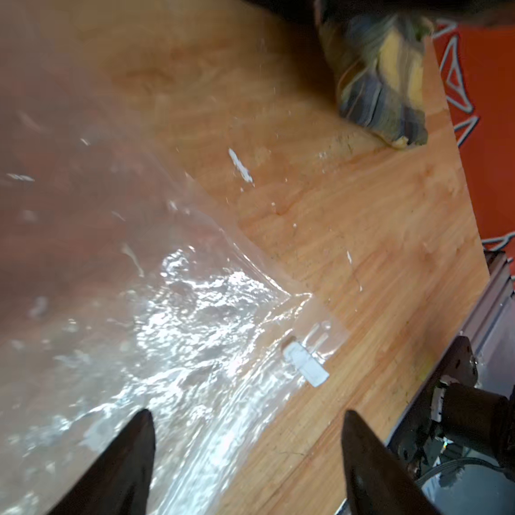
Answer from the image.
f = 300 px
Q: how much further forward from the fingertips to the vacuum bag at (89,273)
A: 8.4 centimeters
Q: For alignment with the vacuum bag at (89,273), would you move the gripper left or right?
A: left
